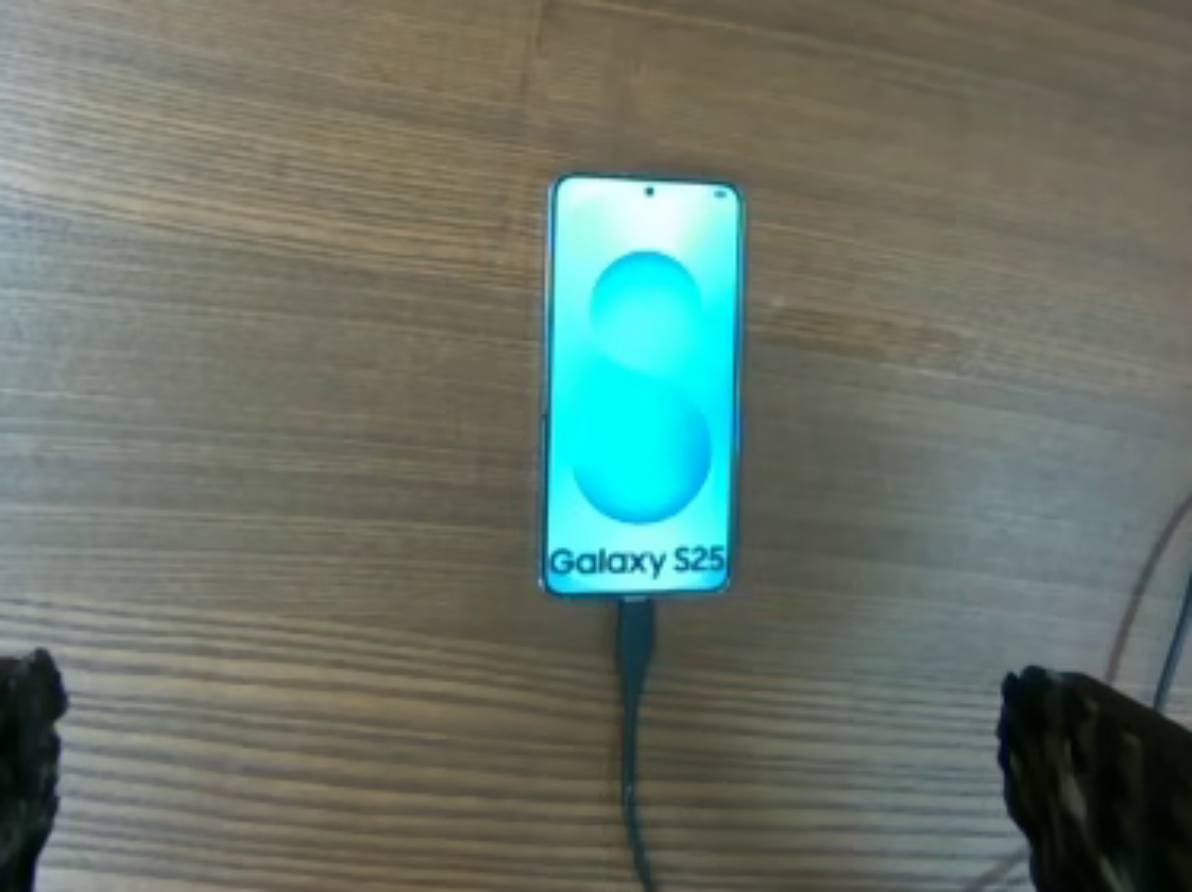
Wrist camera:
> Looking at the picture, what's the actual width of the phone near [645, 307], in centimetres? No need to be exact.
7 cm
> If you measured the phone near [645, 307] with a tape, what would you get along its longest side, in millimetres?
143 mm
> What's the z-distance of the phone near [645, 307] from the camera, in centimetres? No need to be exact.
36 cm
